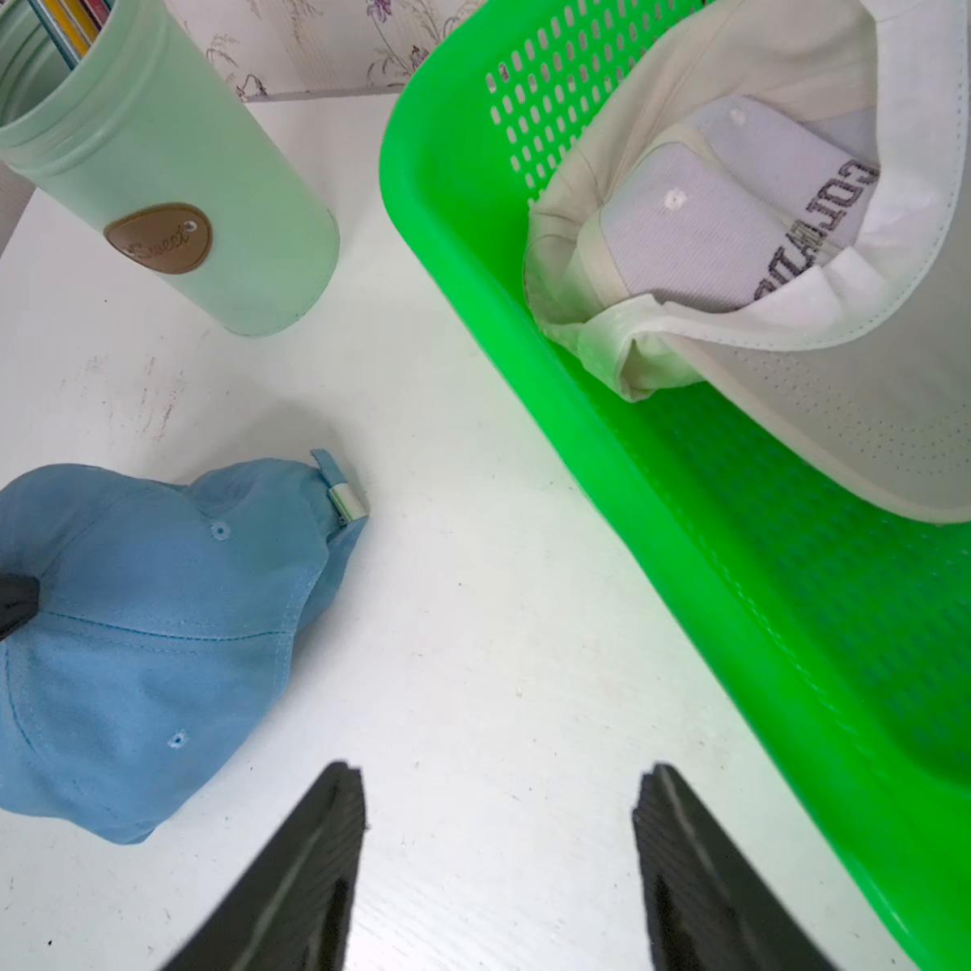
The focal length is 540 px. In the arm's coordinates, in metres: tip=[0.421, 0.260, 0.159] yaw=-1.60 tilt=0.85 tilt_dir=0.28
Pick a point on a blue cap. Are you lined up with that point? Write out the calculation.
Blue cap: at (113, 702)
Spot straight below the gripper: (606, 729)
Offset right in the image ≈ -0.171 m
Offset up in the image ≈ 0.009 m
Image right, in the arm's axes = (cos(yaw), sin(yaw)) = (cos(-1.60), sin(-1.60)) = (-0.029, -1.000)
Image up, in the arm's axes = (-sin(yaw), cos(yaw)) = (1.000, -0.029)
Move = offset right * image right + offset up * image up = -0.171 * (-0.029, -1.000) + 0.009 * (1.000, -0.029) = (0.014, 0.171) m
Goal = tip + move = (0.421, 0.260) + (0.014, 0.171) = (0.435, 0.431) m
Distance to move = sqrt(0.014^2 + 0.171^2) = 0.172 m
Lined up (within 0.02 m)? 0.172 >= 0.02, so no
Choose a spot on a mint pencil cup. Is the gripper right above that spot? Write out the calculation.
Mint pencil cup: at (135, 136)
Spot straight below the gripper: (606, 729)
Offset right in the image ≈ -0.180 m
Offset up in the image ≈ 0.234 m
Image right, in the arm's axes = (cos(yaw), sin(yaw)) = (cos(-1.60), sin(-1.60)) = (-0.029, -1.000)
Image up, in the arm's axes = (-sin(yaw), cos(yaw)) = (1.000, -0.029)
Move = offset right * image right + offset up * image up = -0.180 * (-0.029, -1.000) + 0.234 * (1.000, -0.029) = (0.239, 0.173) m
Goal = tip + move = (0.421, 0.260) + (0.239, 0.173) = (0.660, 0.433) m
Distance to move = sqrt(0.239^2 + 0.173^2) = 0.295 m
Lined up (within 0.02 m)? 0.295 >= 0.02, so no
